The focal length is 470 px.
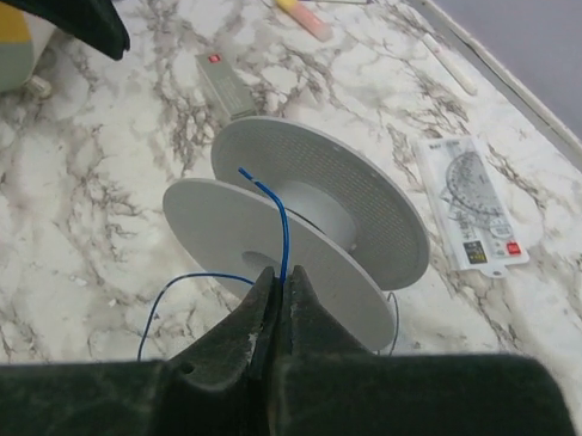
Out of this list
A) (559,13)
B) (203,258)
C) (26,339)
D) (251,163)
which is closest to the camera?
(251,163)

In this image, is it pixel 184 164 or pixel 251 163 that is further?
pixel 184 164

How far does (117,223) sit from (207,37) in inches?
12.55

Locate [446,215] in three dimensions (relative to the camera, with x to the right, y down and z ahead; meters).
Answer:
(0.167, -0.003, 0.500)

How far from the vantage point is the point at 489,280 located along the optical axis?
1.512 feet

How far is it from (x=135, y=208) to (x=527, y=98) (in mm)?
509

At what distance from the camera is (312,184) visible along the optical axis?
13.73 inches

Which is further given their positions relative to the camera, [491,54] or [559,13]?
[491,54]

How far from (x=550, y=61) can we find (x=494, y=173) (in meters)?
0.173

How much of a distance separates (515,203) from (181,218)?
366 millimetres

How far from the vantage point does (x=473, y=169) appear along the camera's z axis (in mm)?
532

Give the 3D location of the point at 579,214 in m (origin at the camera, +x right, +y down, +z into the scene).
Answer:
(0.317, -0.004, 0.501)

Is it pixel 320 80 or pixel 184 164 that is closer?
pixel 184 164

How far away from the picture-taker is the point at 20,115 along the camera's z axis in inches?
23.32

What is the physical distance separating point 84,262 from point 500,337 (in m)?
0.412

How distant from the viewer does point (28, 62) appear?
543 millimetres

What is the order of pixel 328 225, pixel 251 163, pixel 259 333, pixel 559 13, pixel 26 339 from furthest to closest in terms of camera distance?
pixel 559 13 > pixel 26 339 > pixel 251 163 > pixel 328 225 > pixel 259 333

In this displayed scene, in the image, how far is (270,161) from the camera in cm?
35.7

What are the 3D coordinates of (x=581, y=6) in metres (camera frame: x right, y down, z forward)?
(0.323, -0.235, 0.503)

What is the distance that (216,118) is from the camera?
22.94 inches

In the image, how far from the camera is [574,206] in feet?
1.665

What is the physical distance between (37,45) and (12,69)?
0.149 ft

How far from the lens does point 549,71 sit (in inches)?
22.64
